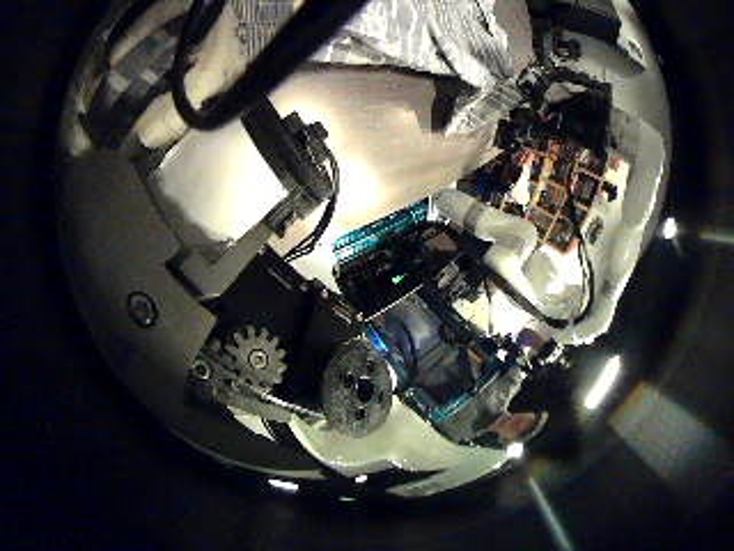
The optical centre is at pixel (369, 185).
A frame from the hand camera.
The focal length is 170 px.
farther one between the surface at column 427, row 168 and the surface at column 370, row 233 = the surface at column 370, row 233
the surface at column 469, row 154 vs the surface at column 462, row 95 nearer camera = the surface at column 462, row 95
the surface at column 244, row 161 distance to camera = 0.174 meters
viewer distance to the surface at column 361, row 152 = 0.252 meters
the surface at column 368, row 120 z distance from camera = 0.237 meters
